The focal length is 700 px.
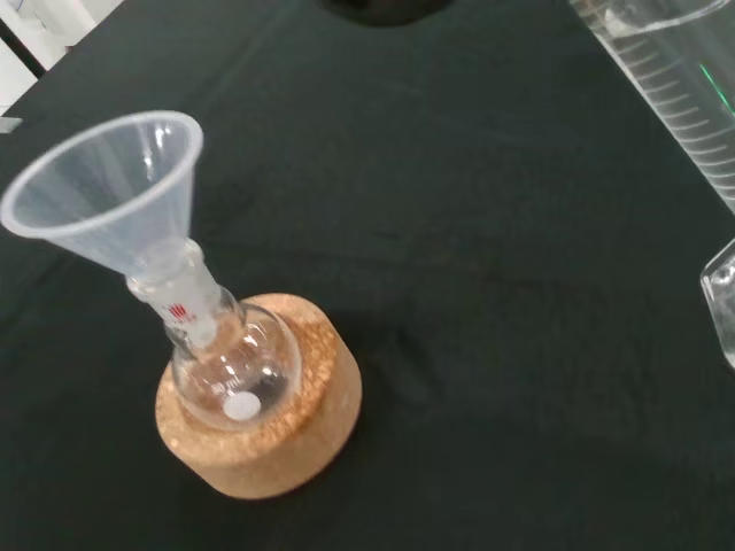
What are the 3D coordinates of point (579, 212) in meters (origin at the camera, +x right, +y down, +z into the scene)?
(0.094, -0.029, 0.317)

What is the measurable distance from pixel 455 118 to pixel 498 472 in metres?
0.216

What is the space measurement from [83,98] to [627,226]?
18.73 inches

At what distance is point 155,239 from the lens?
0.701 ft

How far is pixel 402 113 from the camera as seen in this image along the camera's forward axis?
1.374ft

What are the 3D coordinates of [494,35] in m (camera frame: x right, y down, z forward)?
(0.077, -0.150, 0.439)

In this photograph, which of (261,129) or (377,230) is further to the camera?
(261,129)

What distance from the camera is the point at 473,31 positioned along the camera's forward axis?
450mm

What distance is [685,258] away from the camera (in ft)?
0.925

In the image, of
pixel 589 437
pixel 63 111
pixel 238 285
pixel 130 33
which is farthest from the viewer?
pixel 130 33

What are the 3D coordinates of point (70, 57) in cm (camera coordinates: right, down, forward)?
(-28.3, -20.7, 66.8)

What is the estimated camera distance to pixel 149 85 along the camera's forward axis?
0.567m

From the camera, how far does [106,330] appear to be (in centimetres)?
37.9

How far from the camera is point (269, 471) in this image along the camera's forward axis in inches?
10.32

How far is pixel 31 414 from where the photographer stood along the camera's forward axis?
0.355 metres

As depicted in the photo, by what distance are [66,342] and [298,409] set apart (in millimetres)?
189

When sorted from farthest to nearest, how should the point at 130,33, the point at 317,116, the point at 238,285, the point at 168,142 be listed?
the point at 130,33 > the point at 317,116 > the point at 238,285 > the point at 168,142

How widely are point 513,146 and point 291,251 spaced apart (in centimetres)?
12.8

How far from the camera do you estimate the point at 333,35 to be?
51.5cm

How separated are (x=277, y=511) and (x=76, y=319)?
7.50 inches

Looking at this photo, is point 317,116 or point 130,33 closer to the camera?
point 317,116

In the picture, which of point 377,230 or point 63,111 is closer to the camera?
point 377,230

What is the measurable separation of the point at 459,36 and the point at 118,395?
0.981 feet
